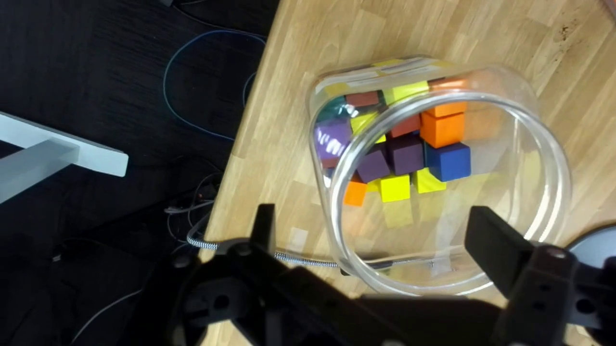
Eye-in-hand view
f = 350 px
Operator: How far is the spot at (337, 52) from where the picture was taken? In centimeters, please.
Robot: Roughly 31.7 centimeters
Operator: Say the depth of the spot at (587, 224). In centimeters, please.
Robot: Roughly 39.9 centimeters
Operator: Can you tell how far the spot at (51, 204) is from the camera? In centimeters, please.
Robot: Roughly 116.7 centimeters
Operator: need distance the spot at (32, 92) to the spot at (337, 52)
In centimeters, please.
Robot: Roughly 110.5 centimeters
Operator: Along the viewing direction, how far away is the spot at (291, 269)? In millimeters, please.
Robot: Roughly 98 millimeters
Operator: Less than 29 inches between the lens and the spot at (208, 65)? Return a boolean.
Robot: False
